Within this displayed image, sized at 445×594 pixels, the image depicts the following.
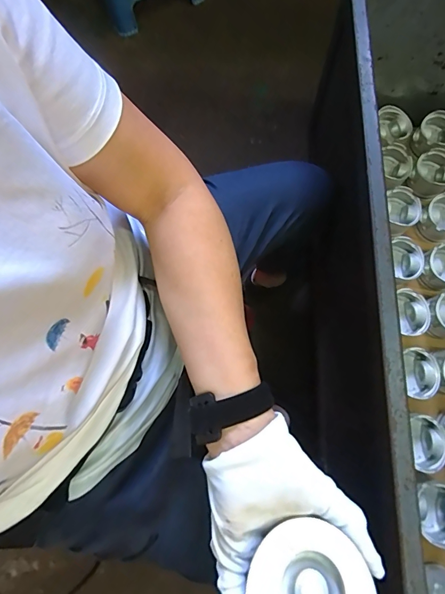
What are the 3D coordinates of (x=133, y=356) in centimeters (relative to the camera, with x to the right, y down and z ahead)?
(-7.5, 4.7, 34.6)

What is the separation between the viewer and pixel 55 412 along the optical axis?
0.251 metres

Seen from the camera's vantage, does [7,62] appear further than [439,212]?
No

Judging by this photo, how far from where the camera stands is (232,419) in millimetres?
310

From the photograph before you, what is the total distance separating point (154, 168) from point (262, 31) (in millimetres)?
1527

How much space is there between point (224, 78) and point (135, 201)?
1090 mm

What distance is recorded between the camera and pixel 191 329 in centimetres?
31.7

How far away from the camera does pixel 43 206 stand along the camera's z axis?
211 mm

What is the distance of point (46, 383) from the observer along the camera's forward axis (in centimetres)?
24.2

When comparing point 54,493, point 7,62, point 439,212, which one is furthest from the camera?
point 439,212

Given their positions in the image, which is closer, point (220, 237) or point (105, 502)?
point (220, 237)

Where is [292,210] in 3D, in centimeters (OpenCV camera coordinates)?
(11.0, -13.7, 55.5)

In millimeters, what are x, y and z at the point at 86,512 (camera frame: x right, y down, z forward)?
(-130, 206, 421)

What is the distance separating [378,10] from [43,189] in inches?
27.52

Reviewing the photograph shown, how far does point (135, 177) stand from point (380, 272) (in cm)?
25.9

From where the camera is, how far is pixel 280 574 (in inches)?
12.11

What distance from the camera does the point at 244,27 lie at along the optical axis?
57.45 inches

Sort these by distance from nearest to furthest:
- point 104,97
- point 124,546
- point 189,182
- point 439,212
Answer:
1. point 104,97
2. point 189,182
3. point 124,546
4. point 439,212

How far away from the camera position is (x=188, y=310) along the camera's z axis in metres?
0.316

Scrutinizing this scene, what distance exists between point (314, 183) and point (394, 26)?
0.366 meters

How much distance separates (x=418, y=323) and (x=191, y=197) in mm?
617

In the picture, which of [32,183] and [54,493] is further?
[54,493]

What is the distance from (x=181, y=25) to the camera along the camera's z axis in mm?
1198
